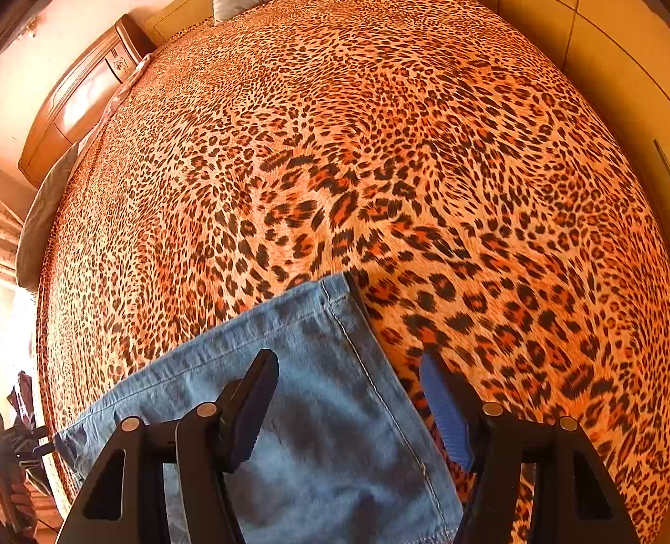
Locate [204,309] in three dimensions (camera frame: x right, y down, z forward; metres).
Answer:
(-0.111, 0.031, 0.220)

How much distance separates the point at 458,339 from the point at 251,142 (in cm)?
26.8

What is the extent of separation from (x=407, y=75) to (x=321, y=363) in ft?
0.96

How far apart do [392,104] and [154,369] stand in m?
0.34

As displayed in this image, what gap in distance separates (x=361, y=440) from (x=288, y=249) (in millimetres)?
144

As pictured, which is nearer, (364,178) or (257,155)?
(364,178)

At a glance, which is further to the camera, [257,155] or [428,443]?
[257,155]

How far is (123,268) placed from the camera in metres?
0.28

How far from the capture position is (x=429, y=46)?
25.7cm

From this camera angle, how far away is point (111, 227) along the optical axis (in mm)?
315

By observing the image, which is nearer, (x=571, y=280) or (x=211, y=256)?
(x=571, y=280)

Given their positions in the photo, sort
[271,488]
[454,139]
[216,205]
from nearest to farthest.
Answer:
1. [271,488]
2. [454,139]
3. [216,205]

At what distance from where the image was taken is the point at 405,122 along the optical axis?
22.2 cm

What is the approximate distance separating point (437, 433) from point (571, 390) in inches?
3.91

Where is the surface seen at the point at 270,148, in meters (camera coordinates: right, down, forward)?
(-0.064, -0.122, 0.253)

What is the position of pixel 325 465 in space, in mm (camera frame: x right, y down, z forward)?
(-7, 120, 144)

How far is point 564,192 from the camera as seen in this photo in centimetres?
16.4

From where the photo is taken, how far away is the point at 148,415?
19.5cm

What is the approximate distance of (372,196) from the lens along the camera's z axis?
20.6cm

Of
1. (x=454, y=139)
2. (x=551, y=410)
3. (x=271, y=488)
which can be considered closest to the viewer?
(x=551, y=410)

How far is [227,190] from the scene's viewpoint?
252 mm

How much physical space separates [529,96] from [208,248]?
36.2 centimetres

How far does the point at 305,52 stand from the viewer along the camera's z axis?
31.6 cm
